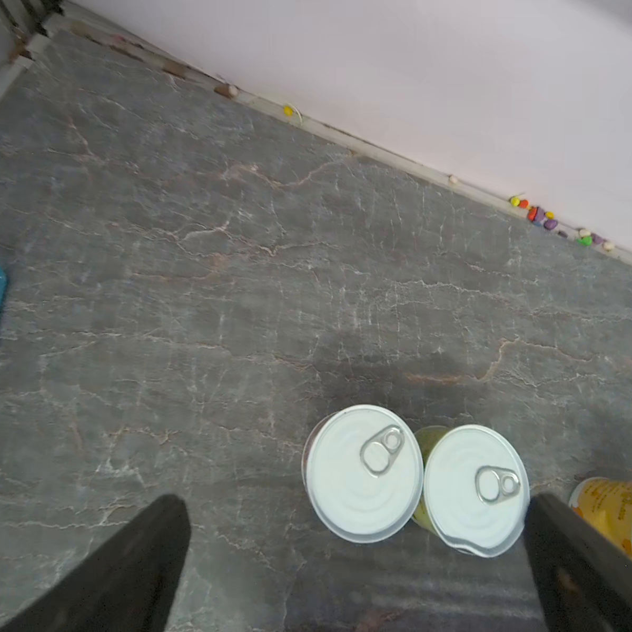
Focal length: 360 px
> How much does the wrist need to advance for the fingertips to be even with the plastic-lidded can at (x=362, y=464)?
3.8 in
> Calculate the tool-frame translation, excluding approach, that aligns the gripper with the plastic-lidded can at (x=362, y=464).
right 0.3 in, down 3.7 in
